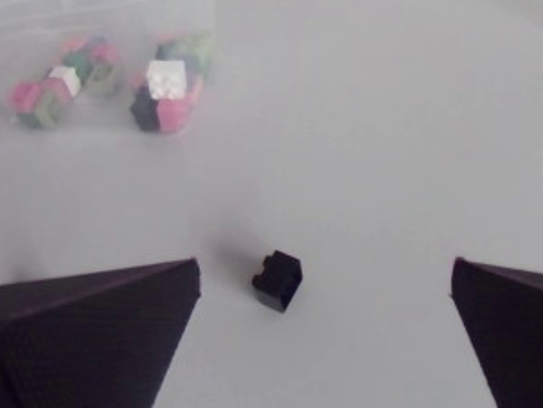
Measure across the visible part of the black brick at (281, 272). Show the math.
True size ≈ 3.7 cm
Edge pixels: (264, 302), (291, 255)
Size in the image = √((291 − 264)² + (302 − 255)²) = 54 px
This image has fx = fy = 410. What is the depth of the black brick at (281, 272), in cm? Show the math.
Distance from the camera = focal length × true size / size in the image = 410 × 3.7 / 54 = 28.1 cm
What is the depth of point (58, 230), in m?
0.309
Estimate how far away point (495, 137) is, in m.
0.378
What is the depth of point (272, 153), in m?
0.364
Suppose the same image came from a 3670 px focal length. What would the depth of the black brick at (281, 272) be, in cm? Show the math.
Distance from the camera = focal length × true size / size in the image = 3670 × 3.7 / 54 = 251.5 cm
